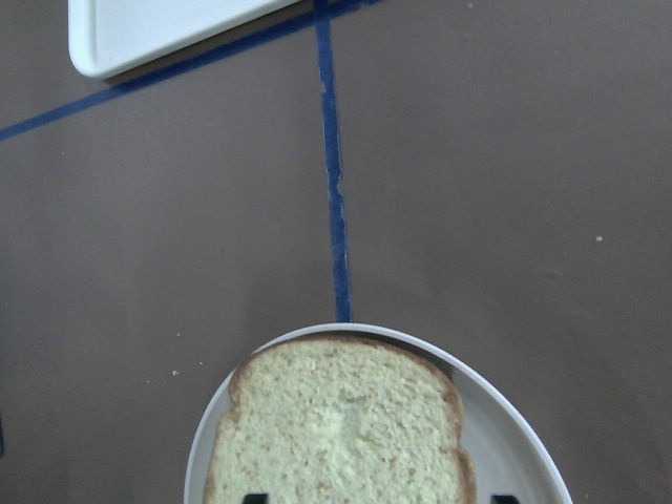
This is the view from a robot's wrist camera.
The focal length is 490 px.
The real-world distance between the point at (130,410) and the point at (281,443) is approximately 16 centimeters.
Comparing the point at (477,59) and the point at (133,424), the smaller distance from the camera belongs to the point at (477,59).
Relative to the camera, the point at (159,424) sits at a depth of 32 centimeters.
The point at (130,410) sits 33 centimeters from the camera.
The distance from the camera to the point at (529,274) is 23 centimeters.
